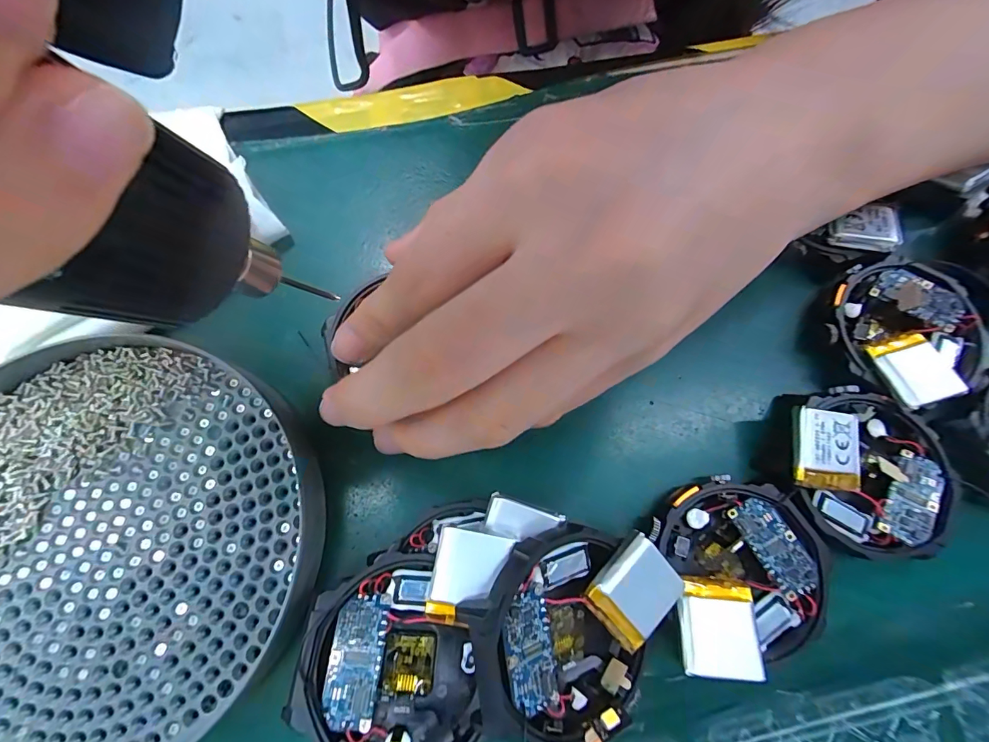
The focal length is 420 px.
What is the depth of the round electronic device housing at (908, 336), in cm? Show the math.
Endpoints: (828, 332), (988, 332)
Physical size ≈ 5.4 cm
Size in the image = 988 - 828 = 160 px
Depth = focal length * physical size / size in the image = 420 * 5.4 / 160 = 14.2 cm
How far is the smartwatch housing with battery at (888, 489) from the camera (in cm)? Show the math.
Endpoints: (878, 393), (878, 559)
Physical size ≈ 5.0 cm
Size in the image = 559 - 393 = 166 px
Depth = focal length * physical size / size in the image = 420 * 5.0 / 166 = 12.7 cm
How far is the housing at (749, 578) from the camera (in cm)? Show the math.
Endpoints: (728, 475), (728, 680)
Physical size ≈ 5.7 cm
Size in the image = 680 - 475 = 205 px
Depth = focal length * physical size / size in the image = 420 * 5.7 / 205 = 11.7 cm
